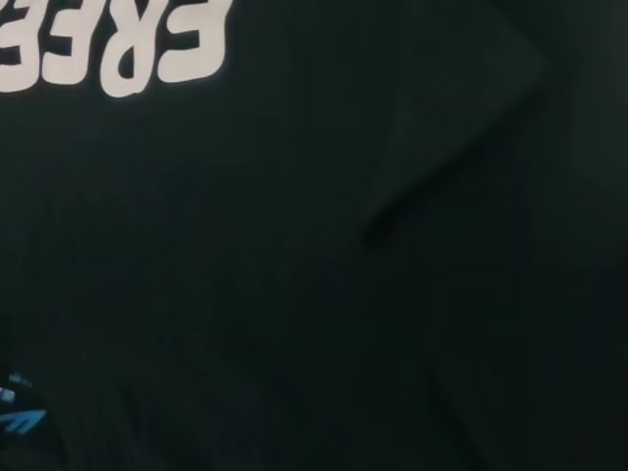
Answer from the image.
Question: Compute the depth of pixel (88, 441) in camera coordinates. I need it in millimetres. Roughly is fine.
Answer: approx. 295 millimeters

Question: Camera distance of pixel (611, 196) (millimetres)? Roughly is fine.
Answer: approx. 208 millimeters

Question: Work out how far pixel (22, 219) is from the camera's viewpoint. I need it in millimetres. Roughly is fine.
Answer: approx. 350 millimeters

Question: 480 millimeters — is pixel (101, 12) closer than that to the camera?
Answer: yep

